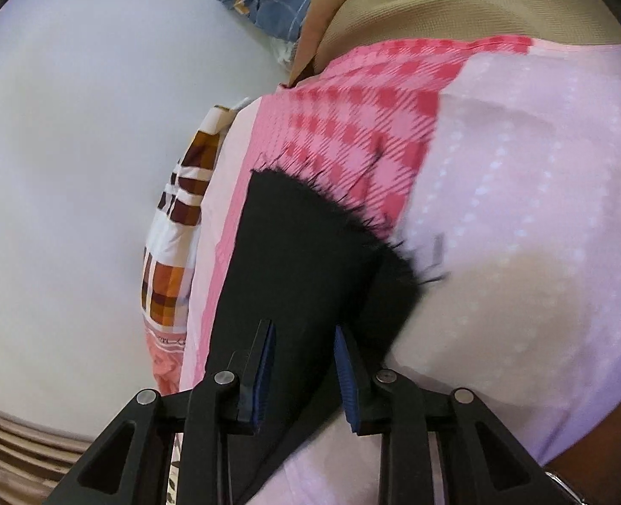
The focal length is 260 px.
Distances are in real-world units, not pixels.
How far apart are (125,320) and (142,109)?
2.116 feet

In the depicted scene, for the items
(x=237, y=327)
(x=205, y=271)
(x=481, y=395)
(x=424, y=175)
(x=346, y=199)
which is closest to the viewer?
(x=481, y=395)

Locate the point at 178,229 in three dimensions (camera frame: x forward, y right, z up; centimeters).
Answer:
(54.4, -29.9, 5.4)

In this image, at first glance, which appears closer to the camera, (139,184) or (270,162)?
(270,162)

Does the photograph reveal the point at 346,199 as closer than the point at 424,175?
No

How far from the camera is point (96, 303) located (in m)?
0.621

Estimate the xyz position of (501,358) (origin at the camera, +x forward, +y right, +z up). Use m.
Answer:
(0.067, 0.066, -0.035)

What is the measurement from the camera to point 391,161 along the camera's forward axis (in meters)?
0.118

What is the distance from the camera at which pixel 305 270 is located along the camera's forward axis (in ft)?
0.506

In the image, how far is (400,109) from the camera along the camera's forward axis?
0.112m

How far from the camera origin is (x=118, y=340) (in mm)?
701

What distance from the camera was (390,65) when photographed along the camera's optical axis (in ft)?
0.415

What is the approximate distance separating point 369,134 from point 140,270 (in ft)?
2.485

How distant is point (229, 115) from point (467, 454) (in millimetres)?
589

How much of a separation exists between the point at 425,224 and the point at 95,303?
91.3 centimetres

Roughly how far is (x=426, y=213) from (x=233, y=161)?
360 mm

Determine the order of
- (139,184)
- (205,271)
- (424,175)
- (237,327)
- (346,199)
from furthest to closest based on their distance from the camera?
(139,184)
(205,271)
(237,327)
(346,199)
(424,175)

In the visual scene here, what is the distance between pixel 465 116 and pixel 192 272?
62.2cm

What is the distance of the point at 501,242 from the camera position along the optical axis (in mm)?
74

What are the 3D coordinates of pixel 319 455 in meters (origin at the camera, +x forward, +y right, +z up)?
(0.122, 0.006, -0.120)

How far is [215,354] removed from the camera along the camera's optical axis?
26.9 centimetres

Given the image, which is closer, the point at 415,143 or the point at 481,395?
the point at 481,395

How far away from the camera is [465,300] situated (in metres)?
0.084
